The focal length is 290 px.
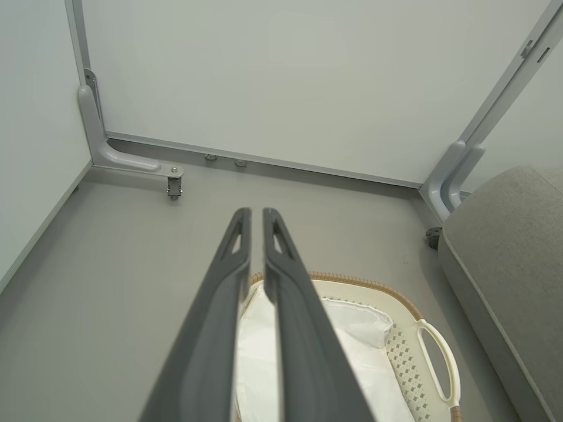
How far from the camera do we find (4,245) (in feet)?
1.240

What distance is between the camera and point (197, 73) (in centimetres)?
63.8

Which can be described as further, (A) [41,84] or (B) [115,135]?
(B) [115,135]

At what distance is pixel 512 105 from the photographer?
0.773m

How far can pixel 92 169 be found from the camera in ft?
2.340

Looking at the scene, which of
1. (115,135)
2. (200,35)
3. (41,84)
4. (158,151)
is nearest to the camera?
(41,84)

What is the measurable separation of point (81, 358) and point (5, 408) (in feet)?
0.370

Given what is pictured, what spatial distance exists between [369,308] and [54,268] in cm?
59.8

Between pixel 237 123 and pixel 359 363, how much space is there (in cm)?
59.5

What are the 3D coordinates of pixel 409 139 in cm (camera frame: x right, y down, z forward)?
(34.9, -19.8, 81.8)

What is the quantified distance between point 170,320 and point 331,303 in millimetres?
291

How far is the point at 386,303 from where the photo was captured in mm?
503

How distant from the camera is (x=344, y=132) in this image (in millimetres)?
786

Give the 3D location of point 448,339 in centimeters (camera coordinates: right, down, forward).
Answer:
(35.1, 27.1, 64.2)

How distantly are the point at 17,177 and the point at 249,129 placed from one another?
1.690ft

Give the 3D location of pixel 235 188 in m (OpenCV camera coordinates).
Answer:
(-0.132, -0.066, 0.811)

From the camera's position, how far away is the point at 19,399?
36.3 centimetres

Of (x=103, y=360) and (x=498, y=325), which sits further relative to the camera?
(x=498, y=325)

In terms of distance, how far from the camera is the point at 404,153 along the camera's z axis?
849 millimetres

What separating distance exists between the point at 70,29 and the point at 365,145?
72.7cm

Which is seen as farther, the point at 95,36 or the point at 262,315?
the point at 95,36

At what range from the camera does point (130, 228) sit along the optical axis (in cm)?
62.1

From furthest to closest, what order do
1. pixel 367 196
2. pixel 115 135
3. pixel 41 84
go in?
pixel 367 196 > pixel 115 135 > pixel 41 84
